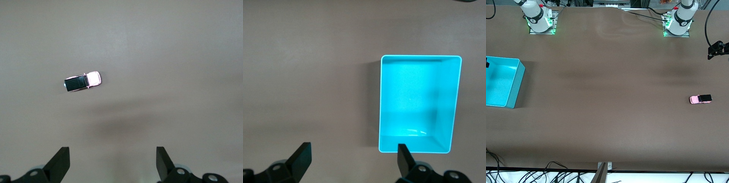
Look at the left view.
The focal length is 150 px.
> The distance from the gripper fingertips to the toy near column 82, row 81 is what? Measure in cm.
40.3 centimeters.
